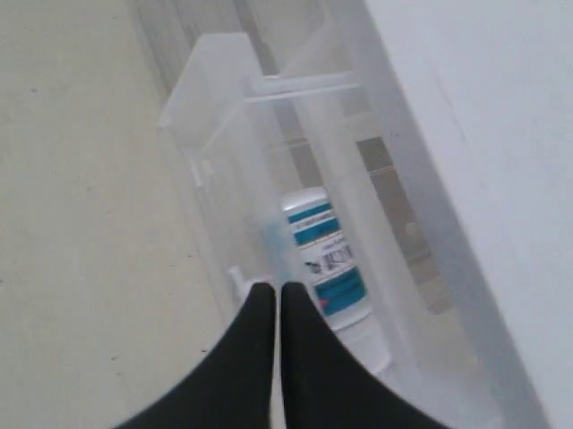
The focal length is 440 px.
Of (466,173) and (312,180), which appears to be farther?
(312,180)

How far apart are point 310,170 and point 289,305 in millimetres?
140

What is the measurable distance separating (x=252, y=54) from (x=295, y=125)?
1.78 inches

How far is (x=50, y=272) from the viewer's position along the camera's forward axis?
0.979ft

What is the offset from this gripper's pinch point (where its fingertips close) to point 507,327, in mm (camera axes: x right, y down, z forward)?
(70, 10, 20)

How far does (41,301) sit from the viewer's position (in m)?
0.29

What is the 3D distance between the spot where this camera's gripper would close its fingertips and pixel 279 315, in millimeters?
19

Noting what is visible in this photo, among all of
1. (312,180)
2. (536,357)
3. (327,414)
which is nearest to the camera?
(327,414)

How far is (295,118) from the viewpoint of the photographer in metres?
0.23

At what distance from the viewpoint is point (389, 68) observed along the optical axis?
0.499 ft

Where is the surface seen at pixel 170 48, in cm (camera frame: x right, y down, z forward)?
(-9.0, -11.5, 34.7)

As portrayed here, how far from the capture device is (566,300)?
157mm

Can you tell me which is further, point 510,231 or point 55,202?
point 55,202

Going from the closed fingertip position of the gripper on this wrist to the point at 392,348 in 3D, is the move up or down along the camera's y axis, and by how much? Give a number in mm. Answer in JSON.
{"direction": "down", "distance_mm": 45}

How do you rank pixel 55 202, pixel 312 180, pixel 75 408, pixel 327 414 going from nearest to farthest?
1. pixel 327 414
2. pixel 312 180
3. pixel 75 408
4. pixel 55 202

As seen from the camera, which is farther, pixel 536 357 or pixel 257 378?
pixel 536 357

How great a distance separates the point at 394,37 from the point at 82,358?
274mm

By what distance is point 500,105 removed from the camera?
0.579 ft

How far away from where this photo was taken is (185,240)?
34.5 centimetres

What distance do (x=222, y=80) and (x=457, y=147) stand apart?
0.530 ft

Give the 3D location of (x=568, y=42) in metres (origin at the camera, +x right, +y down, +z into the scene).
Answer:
(0.141, -0.077, 0.221)

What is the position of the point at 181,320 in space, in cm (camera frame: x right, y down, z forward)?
(-7.7, 9.2, 32.8)

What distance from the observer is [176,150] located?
0.36 m

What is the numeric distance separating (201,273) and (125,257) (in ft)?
0.19

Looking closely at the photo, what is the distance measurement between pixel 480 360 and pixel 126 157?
0.28 m

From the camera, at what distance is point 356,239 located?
0.22m

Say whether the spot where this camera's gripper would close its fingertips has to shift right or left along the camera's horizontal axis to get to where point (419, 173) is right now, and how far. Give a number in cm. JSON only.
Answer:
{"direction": "right", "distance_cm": 4.7}
